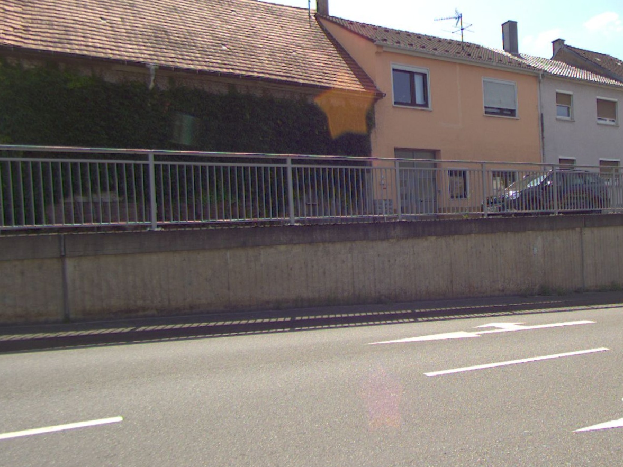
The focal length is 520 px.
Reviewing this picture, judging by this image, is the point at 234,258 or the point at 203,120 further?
the point at 203,120

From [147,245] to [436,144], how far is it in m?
13.8

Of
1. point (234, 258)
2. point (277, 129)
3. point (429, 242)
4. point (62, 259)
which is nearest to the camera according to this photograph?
point (62, 259)

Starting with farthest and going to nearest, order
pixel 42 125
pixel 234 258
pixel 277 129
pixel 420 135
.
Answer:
pixel 420 135, pixel 277 129, pixel 42 125, pixel 234 258

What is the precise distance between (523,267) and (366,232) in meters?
4.65

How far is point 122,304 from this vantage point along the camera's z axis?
29.2ft

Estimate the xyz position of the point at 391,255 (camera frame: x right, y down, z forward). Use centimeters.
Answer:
(171, 45, 1091)

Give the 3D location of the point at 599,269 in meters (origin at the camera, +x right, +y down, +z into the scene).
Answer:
(8.02, 0.96, 13.57)

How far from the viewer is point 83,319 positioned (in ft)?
28.6

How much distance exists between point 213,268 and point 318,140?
9090 millimetres

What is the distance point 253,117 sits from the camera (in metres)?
16.6

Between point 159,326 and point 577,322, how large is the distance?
689 centimetres

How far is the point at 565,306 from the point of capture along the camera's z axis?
10790mm

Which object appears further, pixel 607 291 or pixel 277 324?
pixel 607 291

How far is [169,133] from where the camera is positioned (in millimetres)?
15522

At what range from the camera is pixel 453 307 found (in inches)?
401

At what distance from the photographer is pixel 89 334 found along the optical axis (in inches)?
302

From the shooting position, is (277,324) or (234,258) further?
(234,258)

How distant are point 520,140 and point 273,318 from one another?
56.8 ft

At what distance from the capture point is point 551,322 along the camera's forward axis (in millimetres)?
8648

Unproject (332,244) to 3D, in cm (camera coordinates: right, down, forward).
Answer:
(43, 22, 1038)

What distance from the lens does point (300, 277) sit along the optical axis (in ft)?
33.1

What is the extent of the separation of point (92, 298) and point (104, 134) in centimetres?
731
